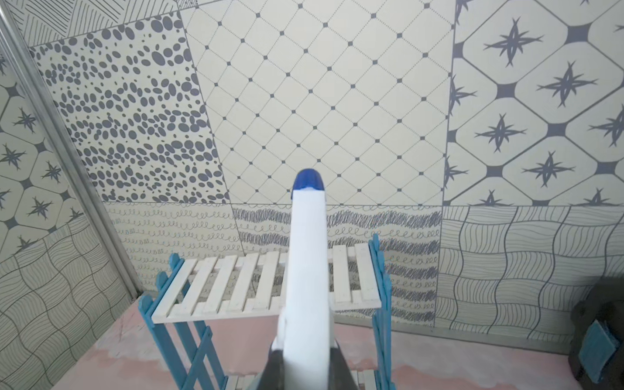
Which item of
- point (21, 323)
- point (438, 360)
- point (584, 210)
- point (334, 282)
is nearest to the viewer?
point (334, 282)

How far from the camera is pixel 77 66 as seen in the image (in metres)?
0.574

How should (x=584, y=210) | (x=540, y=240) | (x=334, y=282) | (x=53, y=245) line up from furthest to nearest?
(x=53, y=245), (x=540, y=240), (x=584, y=210), (x=334, y=282)

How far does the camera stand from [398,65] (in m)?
0.432

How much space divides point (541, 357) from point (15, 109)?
1108mm

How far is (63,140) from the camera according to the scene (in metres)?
0.653

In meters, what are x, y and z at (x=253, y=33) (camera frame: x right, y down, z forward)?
(-0.093, -0.237, 0.462)

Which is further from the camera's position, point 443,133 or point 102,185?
point 102,185

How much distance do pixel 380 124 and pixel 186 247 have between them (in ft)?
1.774

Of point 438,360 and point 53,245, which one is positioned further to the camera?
point 53,245

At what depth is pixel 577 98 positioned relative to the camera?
40.1 centimetres

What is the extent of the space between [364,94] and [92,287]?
2.601ft

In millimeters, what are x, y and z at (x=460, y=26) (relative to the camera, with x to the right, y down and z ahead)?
(195, -207, 396)

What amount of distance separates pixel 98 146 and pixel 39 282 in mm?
305

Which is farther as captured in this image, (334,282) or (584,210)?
(584,210)

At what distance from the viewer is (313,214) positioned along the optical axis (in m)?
0.125

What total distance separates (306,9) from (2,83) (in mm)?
626

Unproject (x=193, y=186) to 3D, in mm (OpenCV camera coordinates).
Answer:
(-259, -17, 629)

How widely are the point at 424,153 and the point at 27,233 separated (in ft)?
2.649

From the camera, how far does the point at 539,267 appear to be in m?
0.513

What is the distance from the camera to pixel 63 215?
0.671 metres

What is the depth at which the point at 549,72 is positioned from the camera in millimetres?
396

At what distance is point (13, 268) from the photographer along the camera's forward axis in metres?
0.576
